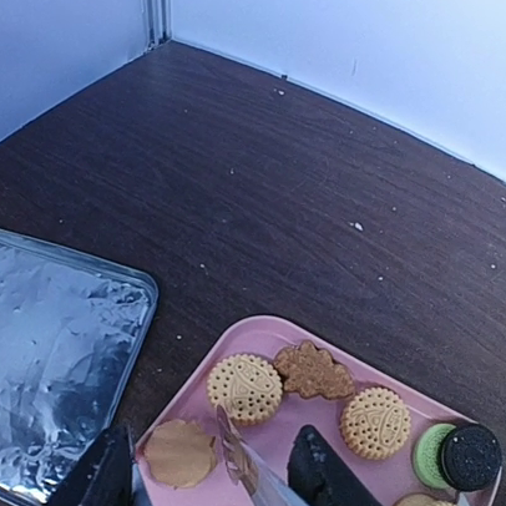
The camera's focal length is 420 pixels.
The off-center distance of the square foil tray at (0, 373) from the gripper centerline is six inches left.
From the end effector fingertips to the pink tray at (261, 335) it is eight inches.
